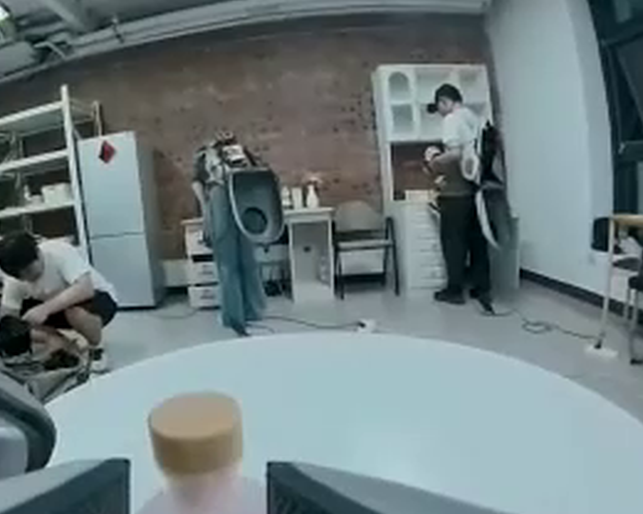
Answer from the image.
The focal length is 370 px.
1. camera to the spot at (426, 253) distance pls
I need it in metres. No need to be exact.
2.99 m
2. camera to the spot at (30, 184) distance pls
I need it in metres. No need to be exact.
2.86 m
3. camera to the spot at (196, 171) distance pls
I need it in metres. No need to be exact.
2.30 m
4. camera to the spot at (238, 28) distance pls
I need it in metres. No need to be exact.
3.10 m
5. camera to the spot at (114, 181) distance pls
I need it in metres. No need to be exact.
2.62 m
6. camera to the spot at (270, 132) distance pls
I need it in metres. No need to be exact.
3.29 m
